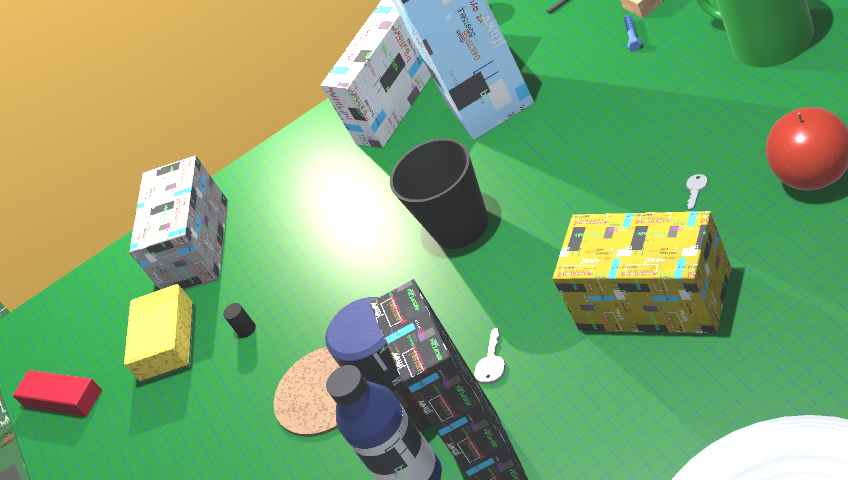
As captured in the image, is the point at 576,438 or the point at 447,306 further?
the point at 447,306

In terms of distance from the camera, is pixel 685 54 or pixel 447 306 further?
pixel 685 54

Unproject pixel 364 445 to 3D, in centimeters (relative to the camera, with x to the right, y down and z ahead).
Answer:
(-4.8, 16.5, 113.8)

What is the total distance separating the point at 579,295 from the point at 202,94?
2.483ft

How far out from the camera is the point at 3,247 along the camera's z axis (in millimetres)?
1791

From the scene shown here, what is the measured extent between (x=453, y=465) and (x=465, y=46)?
0.428 meters

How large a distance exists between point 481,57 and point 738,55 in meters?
0.251

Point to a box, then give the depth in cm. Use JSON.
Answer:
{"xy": [179, 225], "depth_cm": 144.7}

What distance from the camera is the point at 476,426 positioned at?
1.090 meters

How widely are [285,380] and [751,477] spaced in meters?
0.465

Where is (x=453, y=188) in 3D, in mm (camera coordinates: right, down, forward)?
(27, -47, 1310)

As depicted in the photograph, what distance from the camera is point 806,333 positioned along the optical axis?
1.155 meters

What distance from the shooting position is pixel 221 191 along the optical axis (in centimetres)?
155.5

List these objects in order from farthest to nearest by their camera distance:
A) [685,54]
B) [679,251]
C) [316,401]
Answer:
[685,54] > [316,401] > [679,251]

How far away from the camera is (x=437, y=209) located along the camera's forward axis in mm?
1322

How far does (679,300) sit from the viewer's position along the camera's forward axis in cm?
116.9

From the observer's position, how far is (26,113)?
5.599 feet

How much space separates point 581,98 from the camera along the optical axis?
1.449 meters
